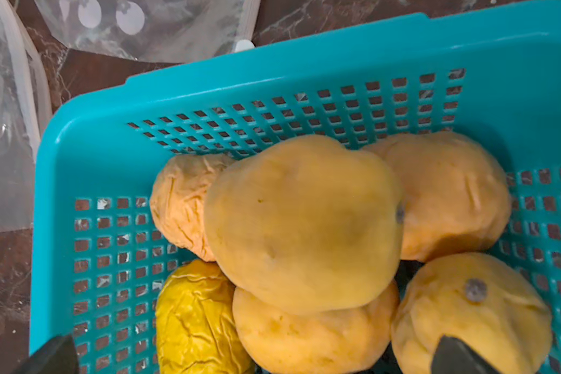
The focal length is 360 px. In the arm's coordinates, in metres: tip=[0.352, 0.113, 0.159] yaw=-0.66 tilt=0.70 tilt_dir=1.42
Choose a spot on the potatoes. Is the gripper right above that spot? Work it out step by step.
Potatoes: at (307, 223)
Going straight down, the gripper lands at: (304, 302)
Error right in the picture ≈ 0.003 m
Error up in the picture ≈ 0.029 m
Picture right, in the arm's axes = (cos(yaw), sin(yaw)) = (cos(-0.66), sin(-0.66)) = (0.790, -0.613)
Picture up, in the arm's axes = (-sin(yaw), cos(yaw)) = (0.613, 0.790)
Move = error right · picture right + error up · picture up = 0.003 · (0.790, -0.613) + 0.029 · (0.613, 0.790) = (0.020, 0.021) m
New position = tip + move = (0.352, 0.113) + (0.020, 0.021) = (0.372, 0.134) m
Length of the move = √(0.020² + 0.021²) = 0.029 m
Lined up (within 0.02 m)? 0.029 ≥ 0.02, so no
